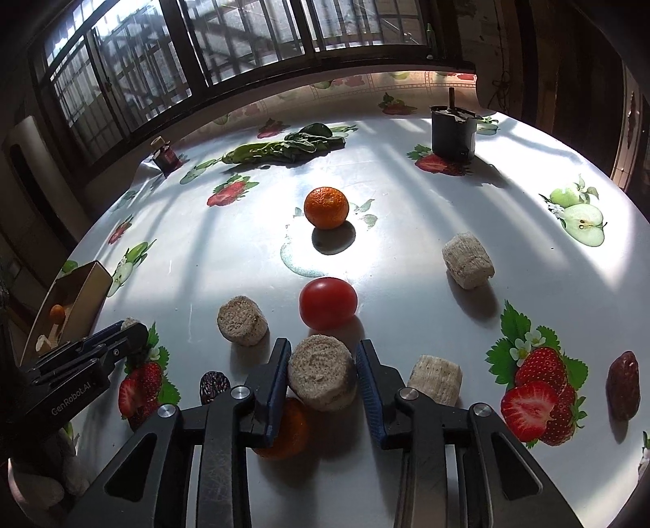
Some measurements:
Measured side to side, is the tomato seen at (328, 301) larger than 5.6 cm?

No

Between the tomato seen at (328, 301) and the mandarin seen at (326, 204), how far is it? (in centimetres) A rough figure will do. Digits only.

9

width check, the mandarin seen at (326, 204) vs 8.4 cm: is it wider

No

Please tell me the depth of the mandarin seen at (326, 204) as seen from the camera. (in centimetres) A rough figure will do. Digits only.

18

